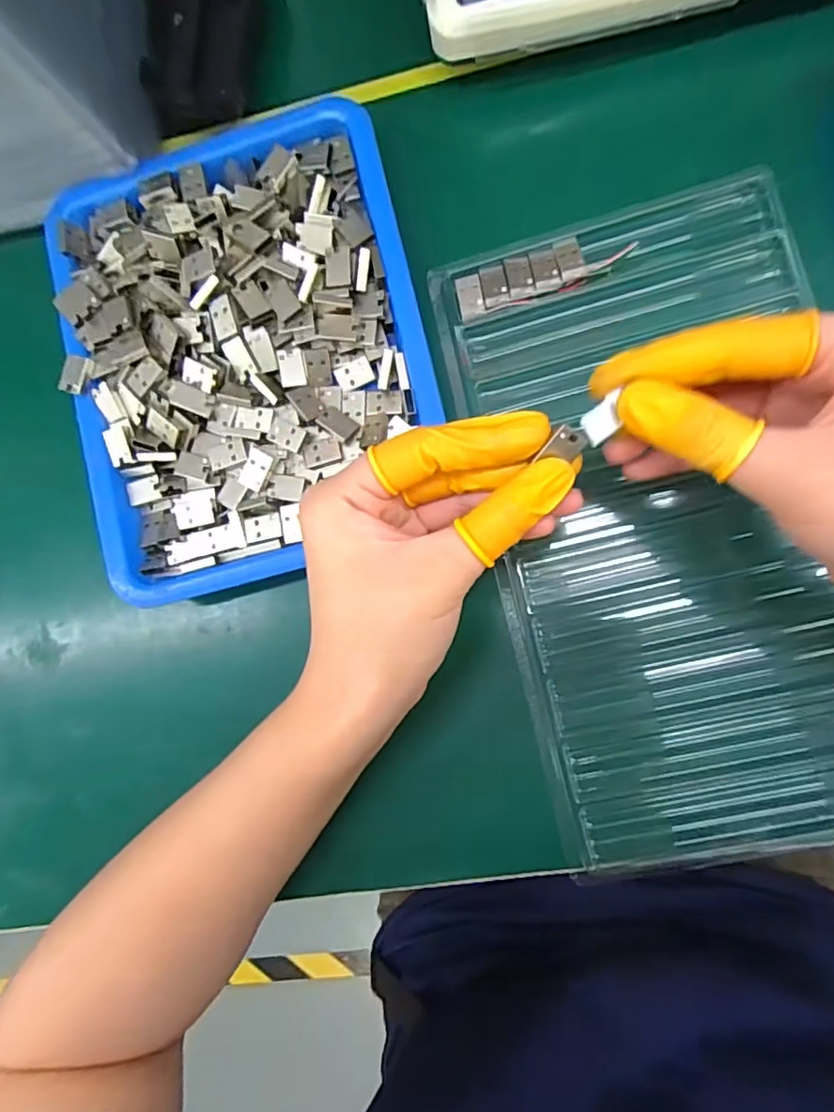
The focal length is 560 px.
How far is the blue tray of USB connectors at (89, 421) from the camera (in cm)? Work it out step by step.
Edges: (191, 141), (298, 571)
True span ≈ 21.2 cm
Span in the image = √((298 - 191)² + (571 - 141)²) = 443 px
Distance from the camera = focal length · true span / span in the image = 560 · 21.2 / 443 = 26.8 cm
